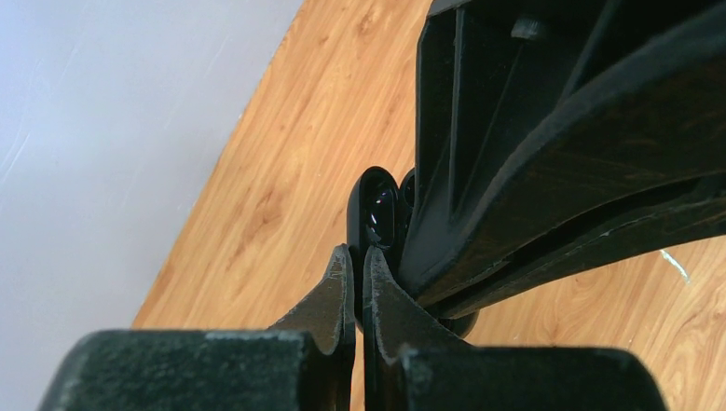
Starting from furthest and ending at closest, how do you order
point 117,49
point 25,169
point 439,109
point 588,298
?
point 117,49
point 25,169
point 588,298
point 439,109

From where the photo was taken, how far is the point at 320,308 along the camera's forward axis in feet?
0.293

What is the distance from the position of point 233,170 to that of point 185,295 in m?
0.200

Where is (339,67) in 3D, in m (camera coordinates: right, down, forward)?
(-0.034, -0.199, 0.584)

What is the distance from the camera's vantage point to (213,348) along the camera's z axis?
33 mm

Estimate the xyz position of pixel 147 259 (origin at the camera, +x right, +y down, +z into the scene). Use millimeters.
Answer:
(-328, 82, 610)

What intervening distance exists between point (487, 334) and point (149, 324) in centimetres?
50.0

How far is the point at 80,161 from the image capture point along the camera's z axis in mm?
498

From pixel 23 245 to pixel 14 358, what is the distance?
158 millimetres

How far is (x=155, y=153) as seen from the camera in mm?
565

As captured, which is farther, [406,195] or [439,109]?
[406,195]

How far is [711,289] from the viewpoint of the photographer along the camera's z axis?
318 mm

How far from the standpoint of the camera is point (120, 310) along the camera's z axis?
1.982 feet

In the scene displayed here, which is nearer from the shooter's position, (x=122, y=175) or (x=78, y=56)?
(x=78, y=56)

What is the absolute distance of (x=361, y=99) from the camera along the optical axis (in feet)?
1.796

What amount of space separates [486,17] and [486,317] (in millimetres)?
355

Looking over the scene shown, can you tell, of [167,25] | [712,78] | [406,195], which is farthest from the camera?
[167,25]

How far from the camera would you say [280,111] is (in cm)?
61.2

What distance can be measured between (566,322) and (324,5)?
56.4cm

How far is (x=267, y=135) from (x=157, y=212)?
199mm

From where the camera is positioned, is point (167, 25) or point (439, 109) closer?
point (439, 109)

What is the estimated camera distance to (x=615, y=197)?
63mm

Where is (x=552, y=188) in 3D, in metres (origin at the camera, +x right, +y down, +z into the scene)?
(0.030, -0.003, 0.063)
